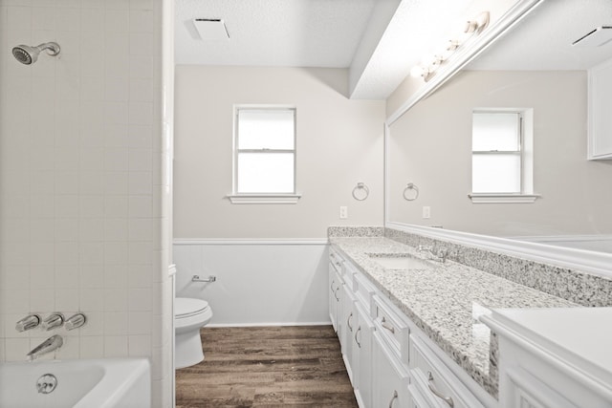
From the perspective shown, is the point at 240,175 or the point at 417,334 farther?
the point at 240,175

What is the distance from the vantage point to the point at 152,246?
1299mm

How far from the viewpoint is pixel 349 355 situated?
2100 mm

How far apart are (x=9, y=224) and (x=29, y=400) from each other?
0.65 m

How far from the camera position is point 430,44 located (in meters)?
2.10

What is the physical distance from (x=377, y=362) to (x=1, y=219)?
1580mm

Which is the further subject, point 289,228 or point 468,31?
point 289,228

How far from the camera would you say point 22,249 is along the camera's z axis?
1272 mm

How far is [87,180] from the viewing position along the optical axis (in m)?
1.29

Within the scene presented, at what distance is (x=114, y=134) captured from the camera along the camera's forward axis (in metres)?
1.30

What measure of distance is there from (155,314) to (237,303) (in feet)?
6.22

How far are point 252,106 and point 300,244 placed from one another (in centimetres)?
138

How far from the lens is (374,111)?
3195 mm

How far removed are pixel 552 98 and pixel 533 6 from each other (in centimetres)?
37

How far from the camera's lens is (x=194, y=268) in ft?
10.2

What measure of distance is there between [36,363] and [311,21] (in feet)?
8.17

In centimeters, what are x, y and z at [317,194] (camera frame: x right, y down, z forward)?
(11, -9, 316)

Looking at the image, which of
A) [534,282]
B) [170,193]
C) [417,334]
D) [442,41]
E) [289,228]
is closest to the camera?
[417,334]

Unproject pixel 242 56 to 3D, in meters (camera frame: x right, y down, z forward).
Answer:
(-0.57, -1.31, 2.98)

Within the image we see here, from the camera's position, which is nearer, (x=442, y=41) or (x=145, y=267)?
(x=145, y=267)

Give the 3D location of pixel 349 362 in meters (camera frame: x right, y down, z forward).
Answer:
(0.27, 1.00, 2.10)

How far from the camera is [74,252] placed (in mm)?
1278

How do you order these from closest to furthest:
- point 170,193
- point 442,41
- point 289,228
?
point 170,193 → point 442,41 → point 289,228
